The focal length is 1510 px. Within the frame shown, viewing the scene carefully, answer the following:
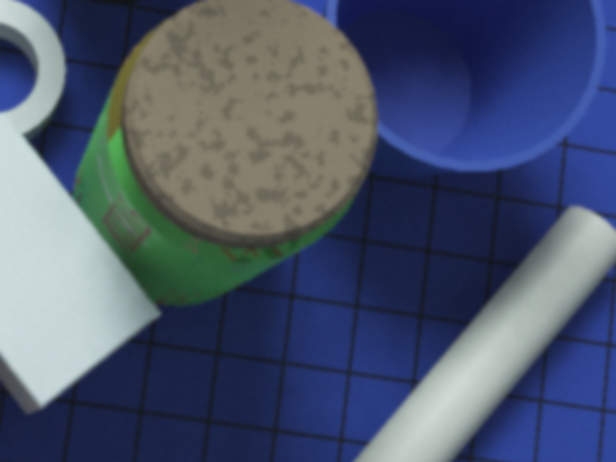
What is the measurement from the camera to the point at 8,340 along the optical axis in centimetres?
41.3

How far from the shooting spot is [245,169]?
376mm

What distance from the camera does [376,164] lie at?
20.13 inches

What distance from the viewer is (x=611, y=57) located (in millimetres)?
568

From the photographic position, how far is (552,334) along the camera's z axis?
1.727 ft

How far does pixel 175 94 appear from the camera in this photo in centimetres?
37.5

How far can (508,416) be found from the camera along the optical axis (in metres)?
0.540

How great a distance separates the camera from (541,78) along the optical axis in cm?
50.4

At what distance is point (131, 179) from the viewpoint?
1.269 feet
